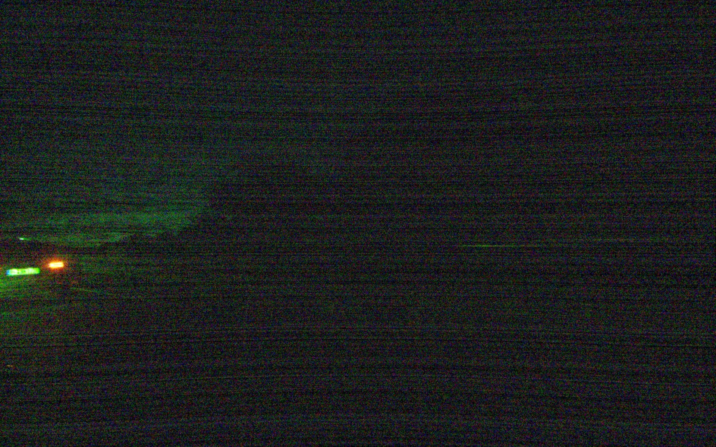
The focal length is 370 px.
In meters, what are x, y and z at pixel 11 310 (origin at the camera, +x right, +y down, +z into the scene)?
(-6.90, 1.52, 7.28)

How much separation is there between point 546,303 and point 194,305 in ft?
26.7

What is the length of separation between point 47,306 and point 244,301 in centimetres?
407

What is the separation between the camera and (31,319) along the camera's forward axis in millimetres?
6540

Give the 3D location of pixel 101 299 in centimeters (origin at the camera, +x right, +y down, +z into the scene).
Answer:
(-604, 156, 859)

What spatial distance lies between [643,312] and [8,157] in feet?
178

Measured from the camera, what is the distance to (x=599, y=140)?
92.7 feet

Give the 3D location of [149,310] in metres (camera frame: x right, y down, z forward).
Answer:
(-4.17, 1.54, 7.32)

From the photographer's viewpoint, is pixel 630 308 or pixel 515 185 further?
pixel 515 185

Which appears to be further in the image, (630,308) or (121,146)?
(121,146)

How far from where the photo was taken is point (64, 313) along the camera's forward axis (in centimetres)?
711

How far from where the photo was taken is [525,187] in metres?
34.5

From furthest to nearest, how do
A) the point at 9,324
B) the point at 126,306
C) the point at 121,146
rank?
the point at 121,146 → the point at 126,306 → the point at 9,324

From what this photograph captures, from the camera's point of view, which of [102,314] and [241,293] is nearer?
[102,314]

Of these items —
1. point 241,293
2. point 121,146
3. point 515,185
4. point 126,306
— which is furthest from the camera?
point 515,185

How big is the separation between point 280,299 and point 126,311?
299 cm

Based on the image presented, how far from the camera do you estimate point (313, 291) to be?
6.80m

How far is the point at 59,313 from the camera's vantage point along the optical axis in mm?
6413

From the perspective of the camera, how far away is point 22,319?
658 cm

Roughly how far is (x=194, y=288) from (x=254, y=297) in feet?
9.17

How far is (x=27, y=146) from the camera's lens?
112 ft

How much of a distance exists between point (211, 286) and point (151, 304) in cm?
213

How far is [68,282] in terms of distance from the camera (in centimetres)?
766
